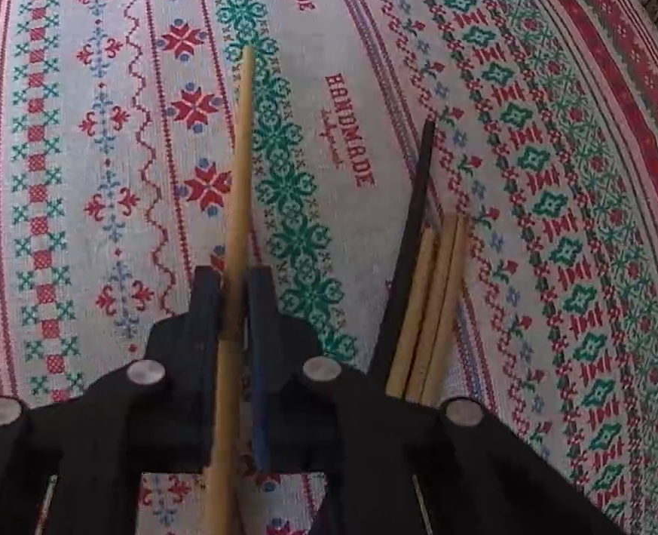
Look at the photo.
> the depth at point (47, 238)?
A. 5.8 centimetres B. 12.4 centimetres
B.
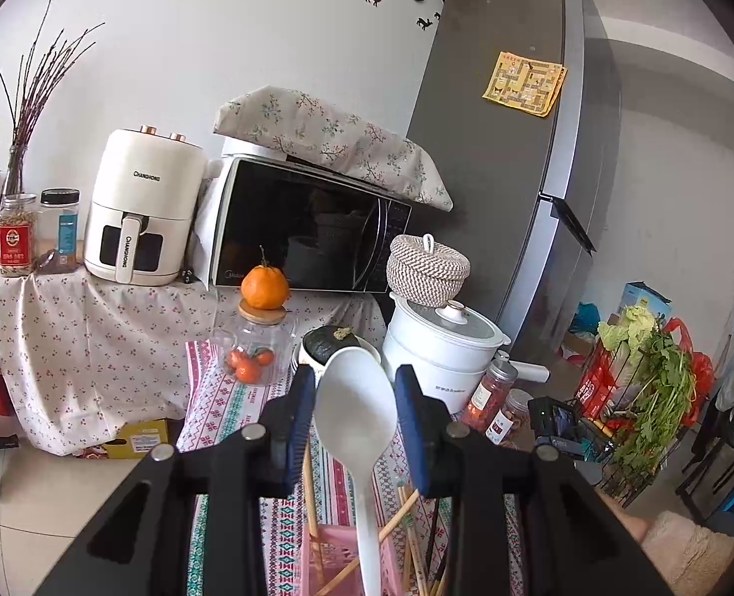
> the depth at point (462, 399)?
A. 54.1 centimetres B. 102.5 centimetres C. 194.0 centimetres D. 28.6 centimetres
A.
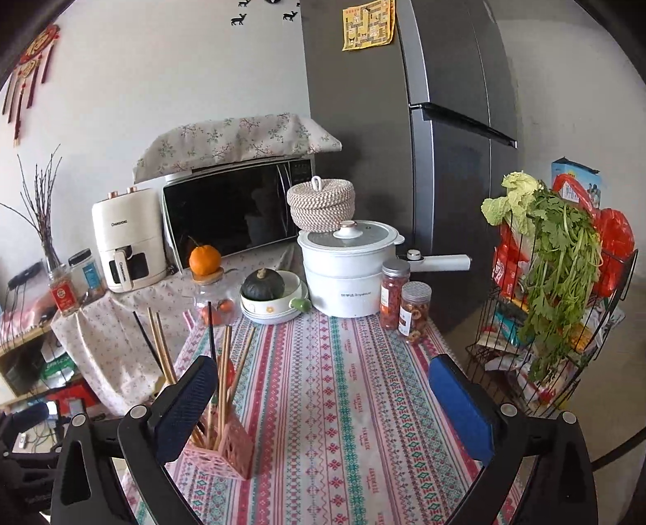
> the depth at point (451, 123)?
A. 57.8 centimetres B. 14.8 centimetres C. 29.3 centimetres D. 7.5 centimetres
A.
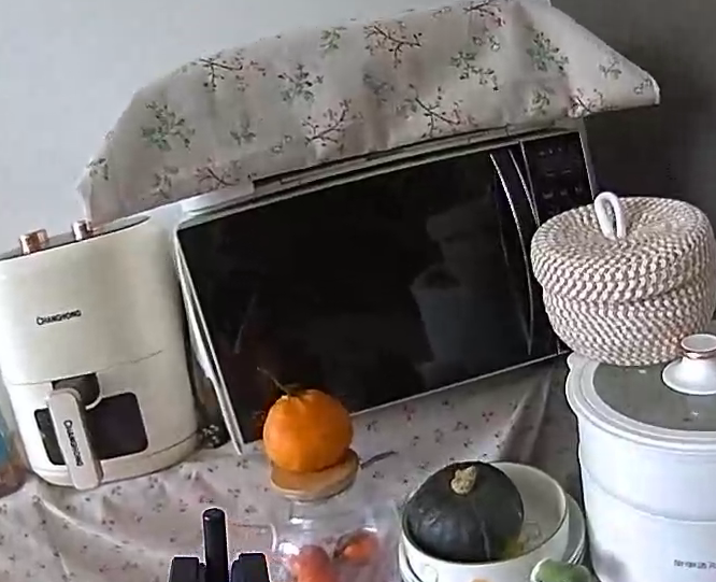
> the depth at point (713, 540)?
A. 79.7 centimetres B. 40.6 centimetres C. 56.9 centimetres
B.
